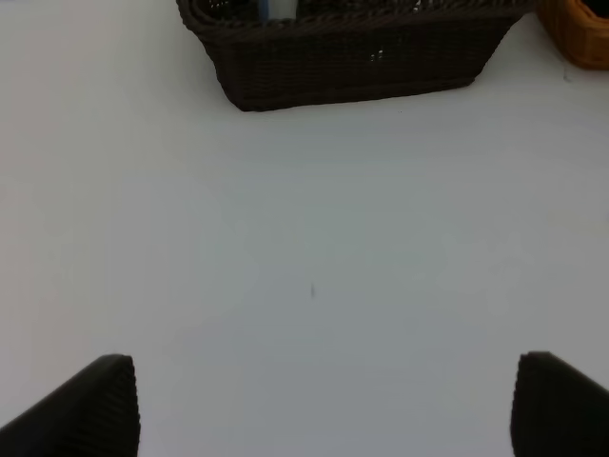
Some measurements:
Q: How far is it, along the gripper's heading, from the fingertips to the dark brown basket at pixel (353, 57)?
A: 40.6 cm
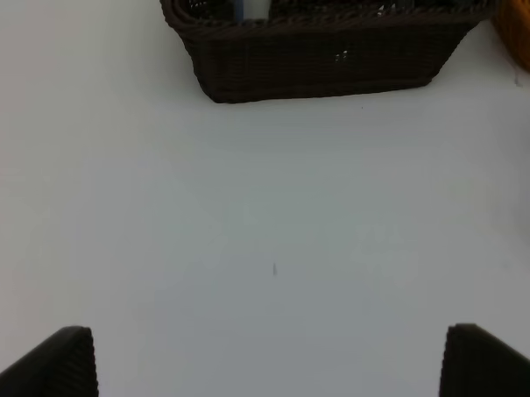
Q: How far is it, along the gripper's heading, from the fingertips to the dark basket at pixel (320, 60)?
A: 40.9 cm
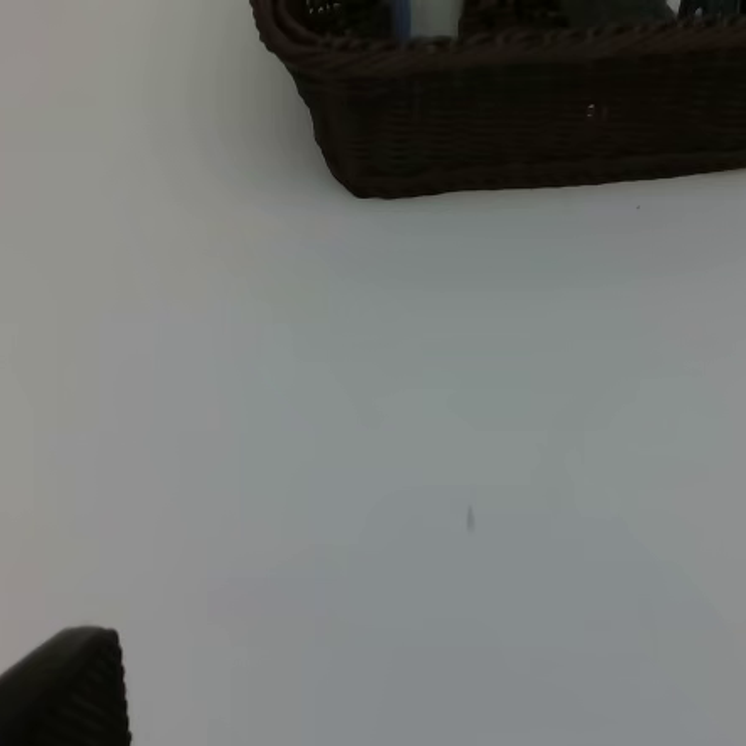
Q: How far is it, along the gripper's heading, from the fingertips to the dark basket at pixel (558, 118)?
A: 41.0 cm
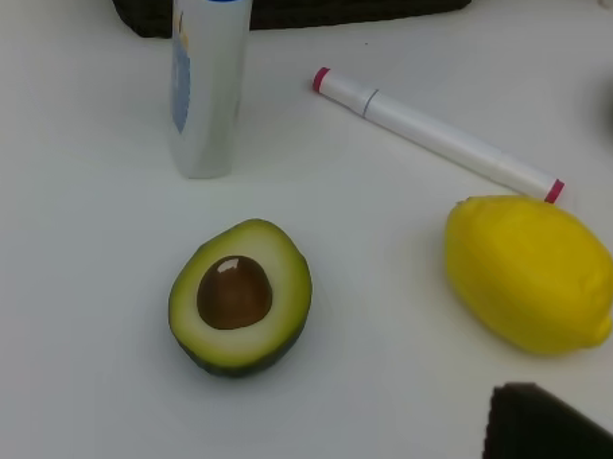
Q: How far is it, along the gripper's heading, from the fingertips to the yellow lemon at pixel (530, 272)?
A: 23.3 cm
